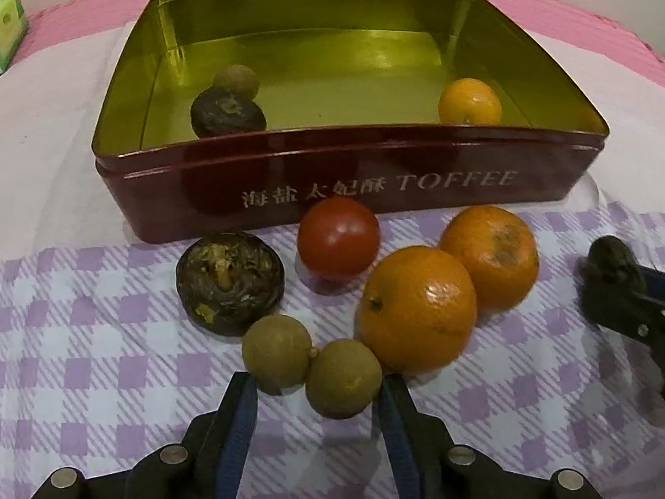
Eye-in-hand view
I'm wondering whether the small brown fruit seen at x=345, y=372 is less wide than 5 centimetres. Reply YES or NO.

YES.

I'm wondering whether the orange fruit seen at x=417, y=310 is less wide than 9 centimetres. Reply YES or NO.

YES.

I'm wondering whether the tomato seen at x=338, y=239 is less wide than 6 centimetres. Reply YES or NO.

YES.

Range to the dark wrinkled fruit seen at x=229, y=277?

12.2 centimetres.

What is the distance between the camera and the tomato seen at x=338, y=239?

13.0 centimetres.

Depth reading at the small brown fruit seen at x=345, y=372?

11.1 centimetres.

